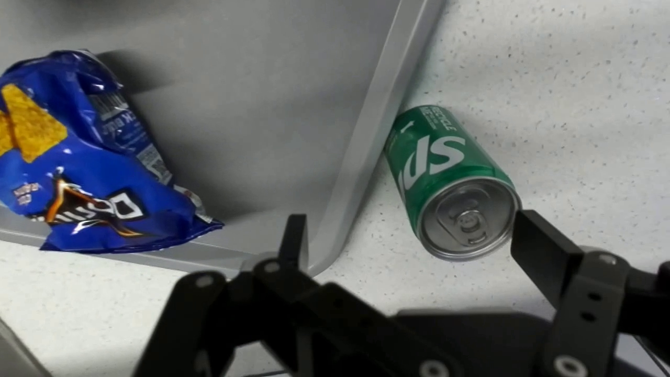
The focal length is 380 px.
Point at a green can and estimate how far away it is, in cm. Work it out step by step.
Pixel: (461, 200)
Edge pixels: (405, 203), (492, 159)
Apparent span = sqrt((492 - 405)**2 + (203 - 159)**2) = 97 px
Physical span ~ 5.0 cm
Depth = focal length * physical span / apparent span = 380 * 5.0 / 97 = 19.6 cm
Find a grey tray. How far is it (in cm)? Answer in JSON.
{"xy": [266, 80], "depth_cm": 25.3}
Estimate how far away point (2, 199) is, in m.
0.246
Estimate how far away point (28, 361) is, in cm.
38.9
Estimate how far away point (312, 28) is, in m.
0.237
